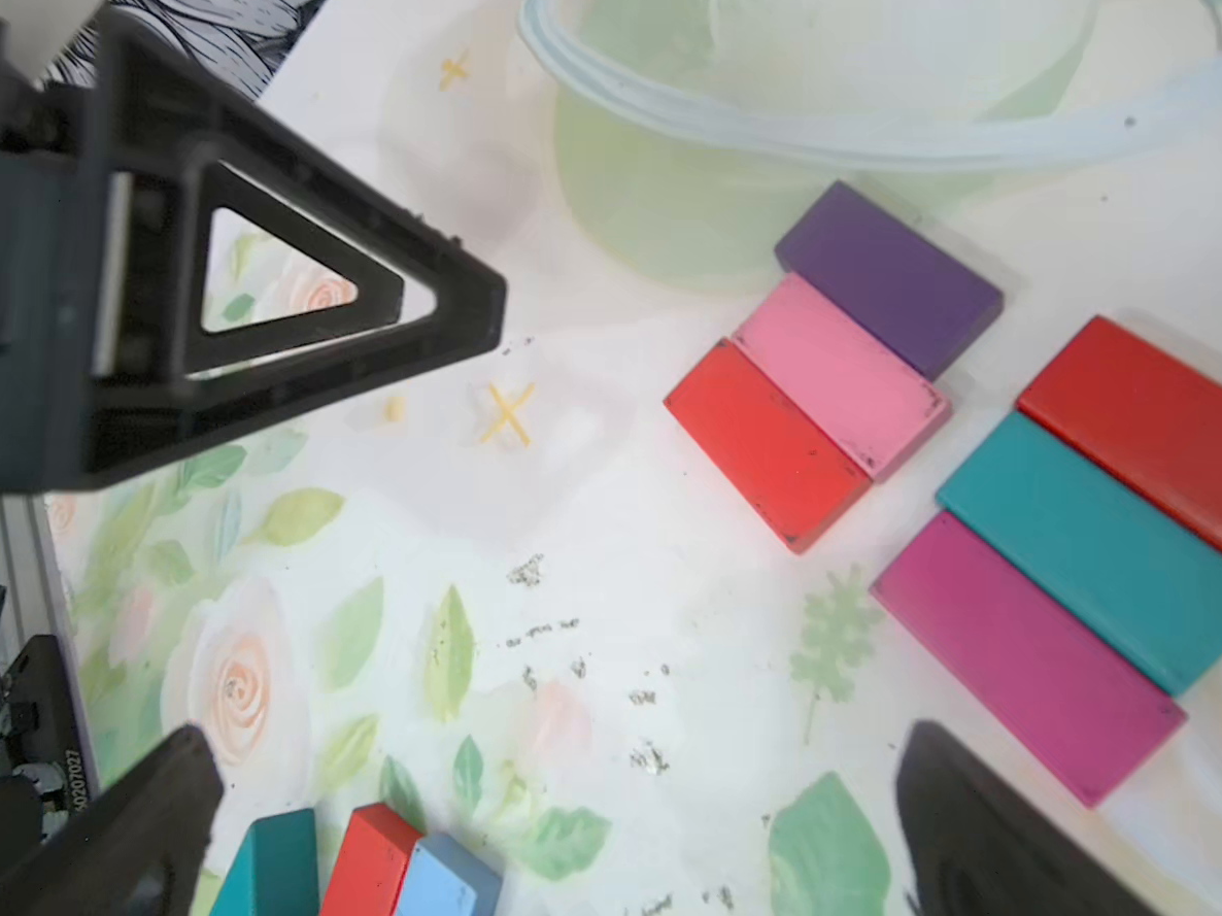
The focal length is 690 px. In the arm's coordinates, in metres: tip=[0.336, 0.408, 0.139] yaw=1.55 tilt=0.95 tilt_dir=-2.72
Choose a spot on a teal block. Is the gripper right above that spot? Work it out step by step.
Teal block: pixel (1165, 599)
Where the gripper would land: (790, 696)
Error right in the picture ≈ 0.088 m
Error up in the picture ≈ 0.023 m
Picture right, in the arm's axes = (cos(yaw), sin(yaw)) = (cos(1.55), sin(1.55)) = (0.021, 1.000)
Picture up, in the arm's axes = (-sin(yaw), cos(yaw)) = (-1.000, 0.021)
Move = error right · picture right + error up · picture up = 0.088 · (0.021, 1.000) + 0.023 · (-1.000, 0.021) = (-0.021, 0.088) m
Target = tip + move = (0.336, 0.408) + (-0.021, 0.088) = (0.315, 0.496) m
Length of the move = √((-0.021)² + 0.088²) = 0.090 m
Lined up (within 0.02 m)? 0.090 ≥ 0.02, so no
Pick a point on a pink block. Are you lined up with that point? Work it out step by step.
Pink block: pixel (1070, 698)
Where the gripper would land: (790, 696)
Error right in the picture ≈ 0.066 m
Error up in the picture ≈ 0.003 m
Picture right, in the arm's axes = (cos(yaw), sin(yaw)) = (cos(1.55), sin(1.55)) = (0.021, 1.000)
Picture up, in the arm's axes = (-sin(yaw), cos(yaw)) = (-1.000, 0.021)
Move = error right · picture right + error up · picture up = 0.066 · (0.021, 1.000) + 0.003 · (-1.000, 0.021) = (-0.002, 0.066) m
Target = tip + move = (0.336, 0.408) + (-0.002, 0.066) = (0.334, 0.474) m
Length of the move = √((-0.002)² + 0.066²) = 0.066 m
Lined up (within 0.02 m)? 0.066 ≥ 0.02, so no
